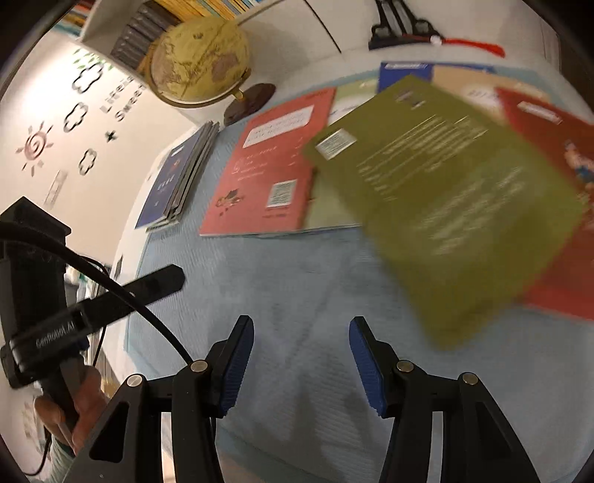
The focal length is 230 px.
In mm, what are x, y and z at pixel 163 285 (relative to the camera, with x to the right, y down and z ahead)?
(-83, 14, 121)

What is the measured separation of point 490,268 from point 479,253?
0.038 ft

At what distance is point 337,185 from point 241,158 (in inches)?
7.08

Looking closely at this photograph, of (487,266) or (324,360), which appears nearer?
(487,266)

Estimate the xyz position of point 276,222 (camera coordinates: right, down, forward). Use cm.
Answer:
(-2.1, -3.7, 21.3)

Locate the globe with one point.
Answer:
(201, 60)

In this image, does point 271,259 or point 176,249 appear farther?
point 176,249

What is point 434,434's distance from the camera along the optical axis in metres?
0.094

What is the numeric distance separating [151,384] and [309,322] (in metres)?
0.121

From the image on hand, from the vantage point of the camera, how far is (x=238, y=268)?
227 mm

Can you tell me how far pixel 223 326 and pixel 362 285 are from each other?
143 millimetres

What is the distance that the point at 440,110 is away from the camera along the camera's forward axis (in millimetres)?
137

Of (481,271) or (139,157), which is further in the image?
(139,157)

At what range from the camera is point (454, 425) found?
0.047 m

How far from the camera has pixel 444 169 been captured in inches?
5.08

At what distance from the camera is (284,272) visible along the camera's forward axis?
0.194 metres

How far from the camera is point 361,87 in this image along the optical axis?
8.44 inches

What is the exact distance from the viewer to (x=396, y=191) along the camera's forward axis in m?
0.148
